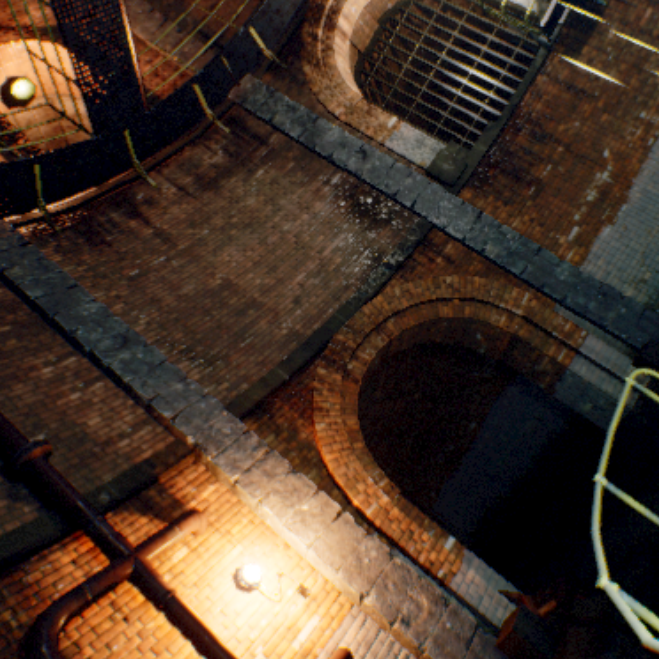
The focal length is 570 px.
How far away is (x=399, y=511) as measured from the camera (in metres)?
7.48

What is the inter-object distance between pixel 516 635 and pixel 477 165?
283 inches

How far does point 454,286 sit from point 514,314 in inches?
43.2

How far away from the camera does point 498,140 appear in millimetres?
9872

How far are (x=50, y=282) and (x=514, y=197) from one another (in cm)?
758

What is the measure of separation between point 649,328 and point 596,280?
1087 millimetres

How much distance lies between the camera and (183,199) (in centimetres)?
1059

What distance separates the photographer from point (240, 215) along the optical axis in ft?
34.2

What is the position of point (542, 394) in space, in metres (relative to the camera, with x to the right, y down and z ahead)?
(4.17, 1.18, 10.88)

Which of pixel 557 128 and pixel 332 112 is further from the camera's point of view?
pixel 332 112

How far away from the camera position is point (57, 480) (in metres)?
6.07

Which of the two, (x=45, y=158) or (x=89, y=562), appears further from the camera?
(x=45, y=158)

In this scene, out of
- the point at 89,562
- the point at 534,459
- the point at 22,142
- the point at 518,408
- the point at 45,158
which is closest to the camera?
the point at 89,562

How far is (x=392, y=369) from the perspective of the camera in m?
12.2

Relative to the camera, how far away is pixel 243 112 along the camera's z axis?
11.4m

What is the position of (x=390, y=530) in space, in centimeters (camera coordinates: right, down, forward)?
(79, 235, 728)

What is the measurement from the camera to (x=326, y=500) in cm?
727

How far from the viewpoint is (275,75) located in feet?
37.6

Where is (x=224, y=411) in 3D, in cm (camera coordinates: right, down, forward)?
(-131, 99, 781)

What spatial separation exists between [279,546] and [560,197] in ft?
23.3

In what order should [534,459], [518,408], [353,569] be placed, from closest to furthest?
1. [353,569]
2. [518,408]
3. [534,459]

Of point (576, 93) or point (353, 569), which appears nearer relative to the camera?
point (353, 569)

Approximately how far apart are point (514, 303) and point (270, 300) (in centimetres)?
403
